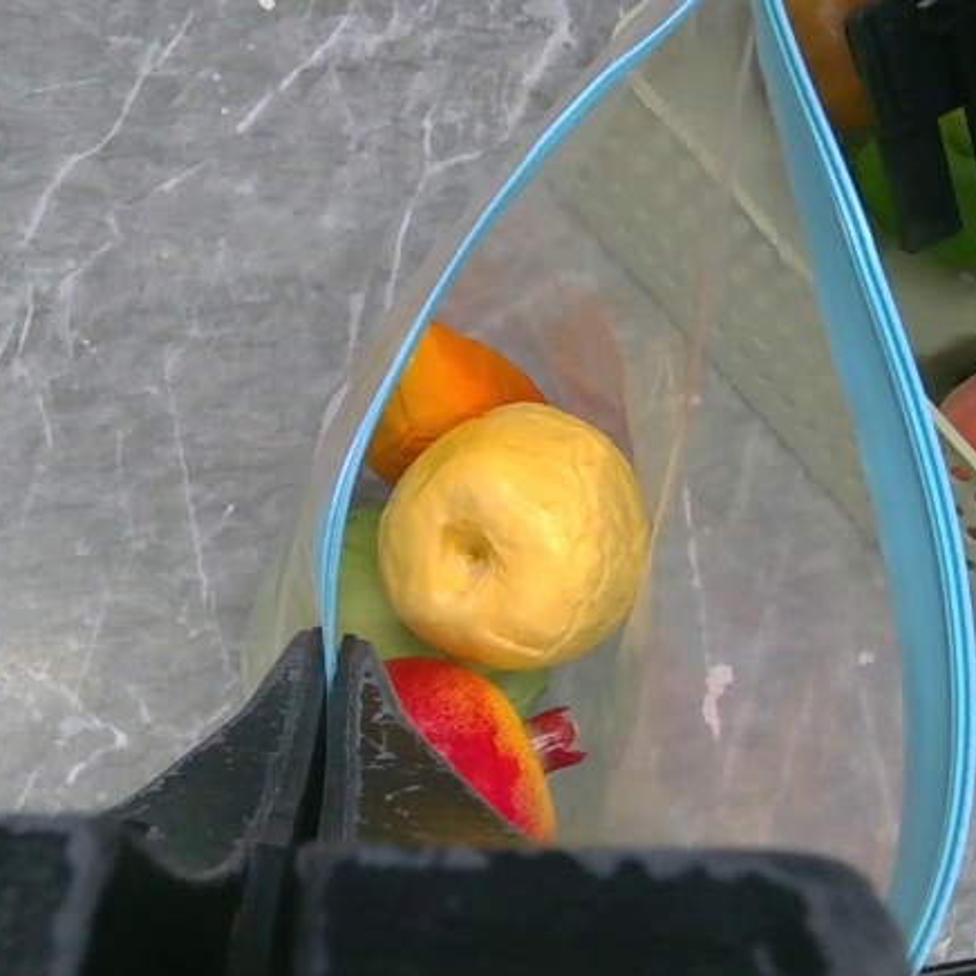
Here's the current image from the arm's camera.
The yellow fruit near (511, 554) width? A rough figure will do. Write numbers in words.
sixty-six millimetres
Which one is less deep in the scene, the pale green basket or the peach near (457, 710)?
the peach
